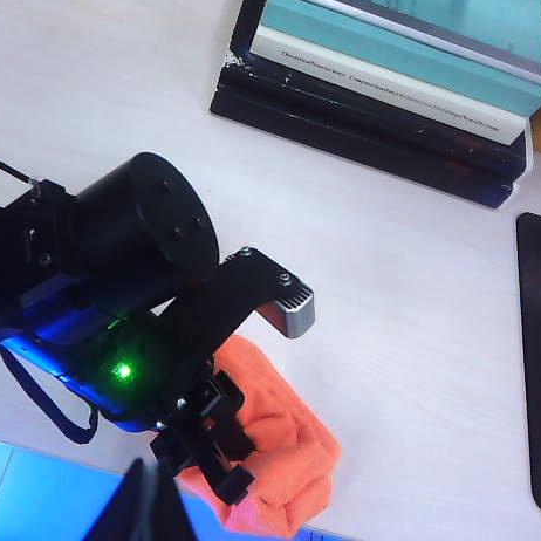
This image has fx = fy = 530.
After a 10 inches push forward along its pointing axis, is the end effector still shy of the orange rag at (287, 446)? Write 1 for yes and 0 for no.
0

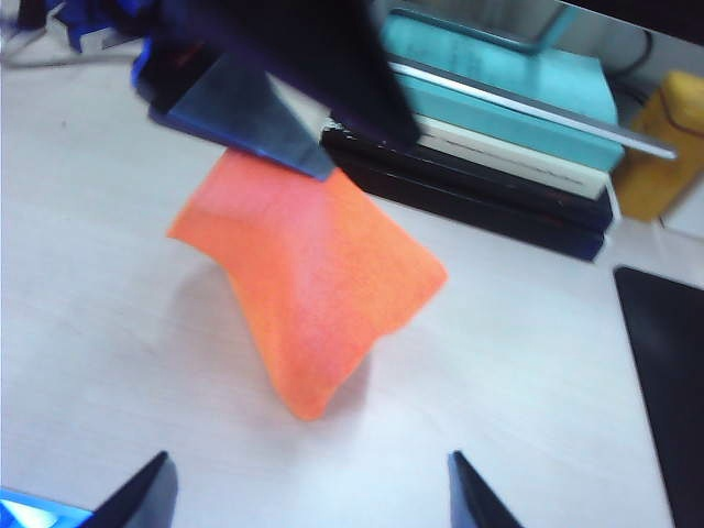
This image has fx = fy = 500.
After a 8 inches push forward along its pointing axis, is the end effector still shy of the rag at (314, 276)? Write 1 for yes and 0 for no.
0

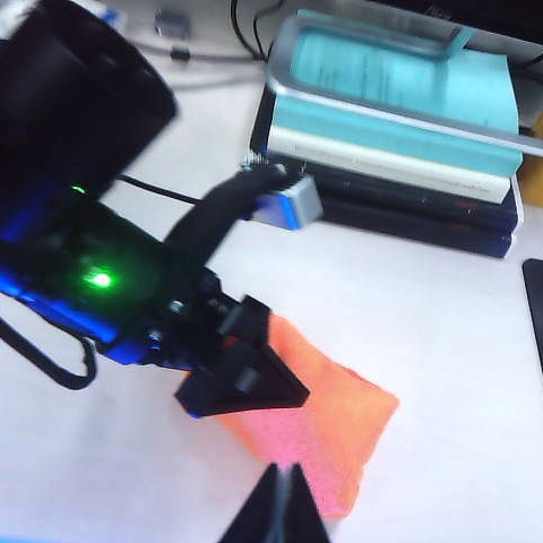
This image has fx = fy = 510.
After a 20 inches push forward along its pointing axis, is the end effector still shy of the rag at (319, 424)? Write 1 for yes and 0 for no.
0

